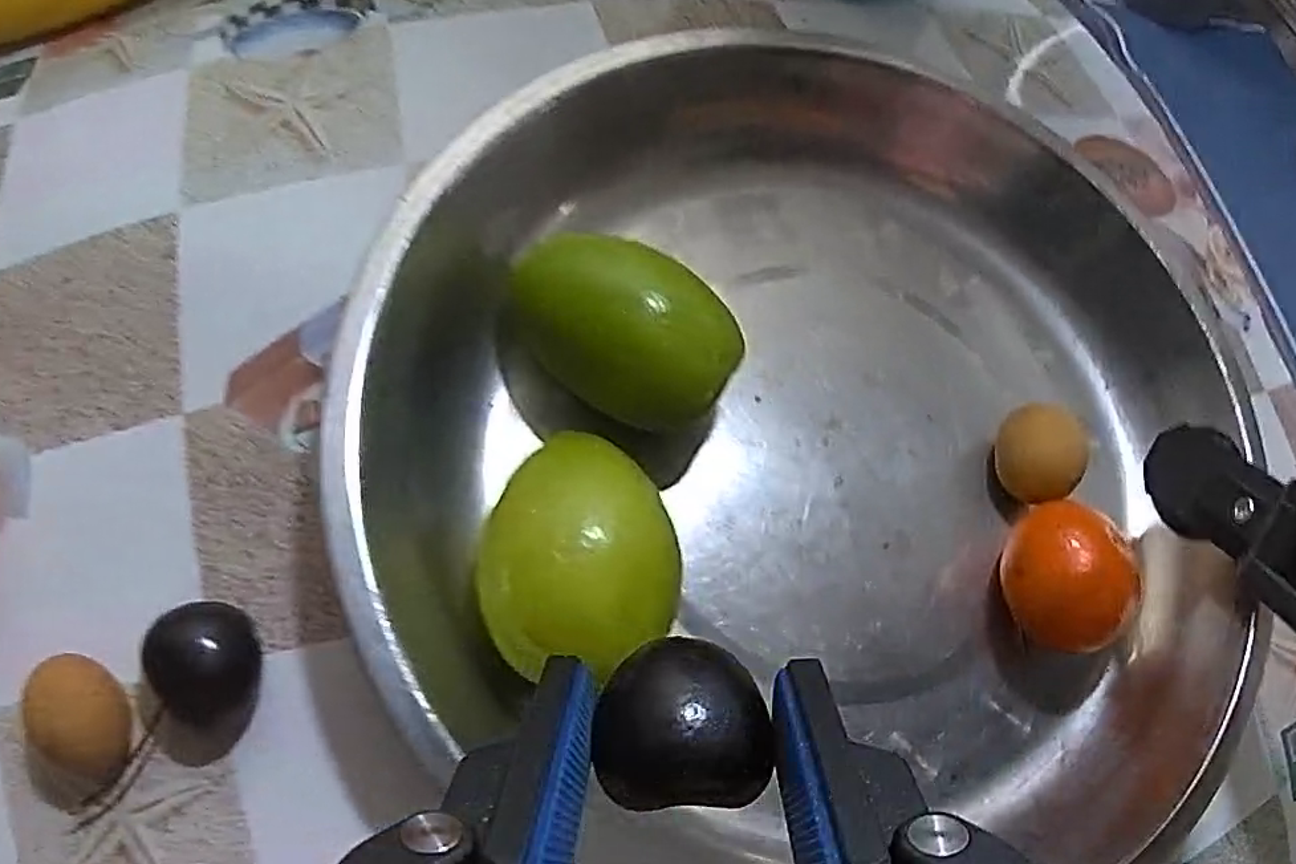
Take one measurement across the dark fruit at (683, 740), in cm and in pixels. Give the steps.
Actual size ≈ 2.5 cm
Endpoints: (680, 637), (685, 804)
Apparent size = √((685 − 680)² + (804 − 637)²) = 167 px
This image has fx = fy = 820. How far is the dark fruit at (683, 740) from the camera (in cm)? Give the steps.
Depth = focal length × actual size ÷ apparent size = 820 × 2.5 ÷ 167 = 12.3 cm
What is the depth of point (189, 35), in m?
0.210
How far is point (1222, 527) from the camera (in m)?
0.147
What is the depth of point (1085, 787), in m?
0.169
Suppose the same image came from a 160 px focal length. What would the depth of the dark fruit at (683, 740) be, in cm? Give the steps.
Depth = focal length × actual size ÷ apparent size = 160 × 2.5 ÷ 167 = 2.4 cm
